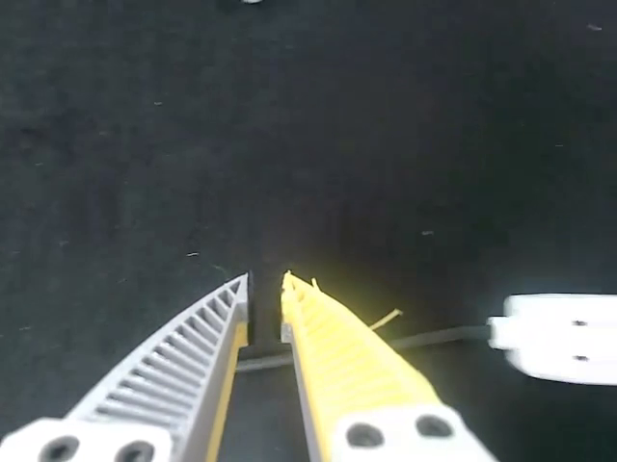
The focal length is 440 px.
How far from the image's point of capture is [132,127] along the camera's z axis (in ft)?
0.591

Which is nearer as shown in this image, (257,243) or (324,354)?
(324,354)

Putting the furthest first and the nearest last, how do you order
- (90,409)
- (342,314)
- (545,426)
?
(545,426)
(342,314)
(90,409)

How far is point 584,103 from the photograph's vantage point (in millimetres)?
182

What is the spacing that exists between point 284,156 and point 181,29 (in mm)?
69

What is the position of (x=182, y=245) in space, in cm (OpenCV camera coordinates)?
(-4.6, 0.8, 17.6)

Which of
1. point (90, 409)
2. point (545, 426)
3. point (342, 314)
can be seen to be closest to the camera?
point (90, 409)

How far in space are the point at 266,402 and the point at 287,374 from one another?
1.3 cm

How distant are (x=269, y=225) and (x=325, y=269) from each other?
0.029 m

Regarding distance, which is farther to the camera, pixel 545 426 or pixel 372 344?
pixel 545 426

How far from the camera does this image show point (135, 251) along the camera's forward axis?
175 mm

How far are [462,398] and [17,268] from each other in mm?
182

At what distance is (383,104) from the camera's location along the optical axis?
18.1 centimetres

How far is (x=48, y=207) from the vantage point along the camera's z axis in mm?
177

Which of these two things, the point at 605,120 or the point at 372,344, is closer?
the point at 372,344

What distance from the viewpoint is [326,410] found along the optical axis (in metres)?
0.079

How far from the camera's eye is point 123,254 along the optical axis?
17.5 centimetres

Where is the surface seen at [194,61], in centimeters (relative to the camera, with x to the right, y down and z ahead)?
(-4.3, -6.8, 18.3)

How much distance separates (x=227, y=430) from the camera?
0.170 metres

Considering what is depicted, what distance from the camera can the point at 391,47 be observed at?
0.184 meters

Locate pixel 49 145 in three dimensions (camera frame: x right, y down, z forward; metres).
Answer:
(-0.101, -0.032, 0.179)

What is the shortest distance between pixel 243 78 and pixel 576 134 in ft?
0.456

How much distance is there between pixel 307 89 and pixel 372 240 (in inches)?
2.66
